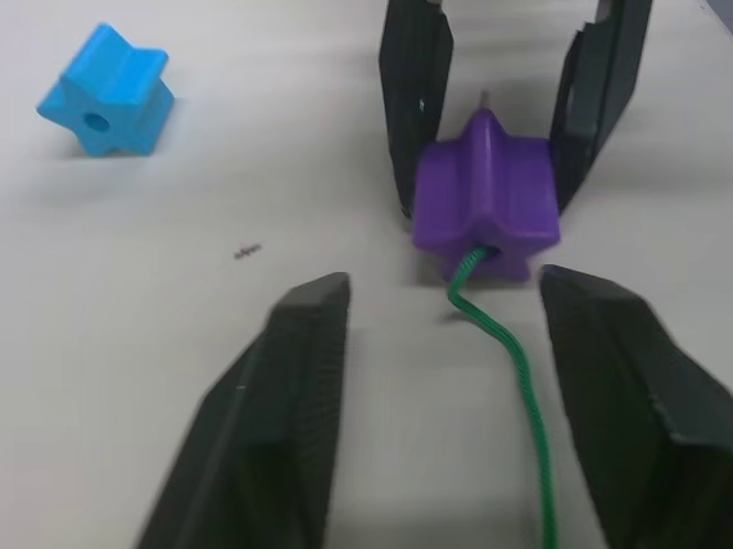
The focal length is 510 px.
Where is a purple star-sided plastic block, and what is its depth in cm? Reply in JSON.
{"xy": [484, 190], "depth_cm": 10.4}
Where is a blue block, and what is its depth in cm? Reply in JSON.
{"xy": [111, 96], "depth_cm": 15.1}
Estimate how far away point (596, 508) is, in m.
0.074
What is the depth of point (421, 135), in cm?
12.3
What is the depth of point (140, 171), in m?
0.164
